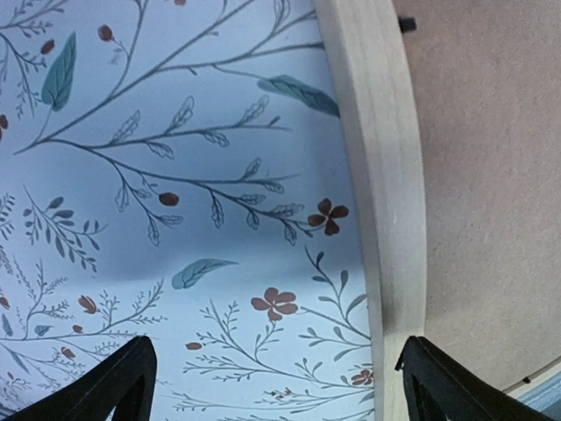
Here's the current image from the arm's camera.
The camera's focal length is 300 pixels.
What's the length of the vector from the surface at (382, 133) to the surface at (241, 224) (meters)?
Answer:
Approximately 0.062 meters.
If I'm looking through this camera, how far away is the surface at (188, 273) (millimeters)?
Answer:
Somewhere near 122 millimeters.
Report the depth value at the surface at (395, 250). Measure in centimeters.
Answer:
About 9.3 centimeters from the camera.
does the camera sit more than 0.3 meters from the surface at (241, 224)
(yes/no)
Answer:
No.
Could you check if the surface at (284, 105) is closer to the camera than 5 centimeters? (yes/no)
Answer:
No.
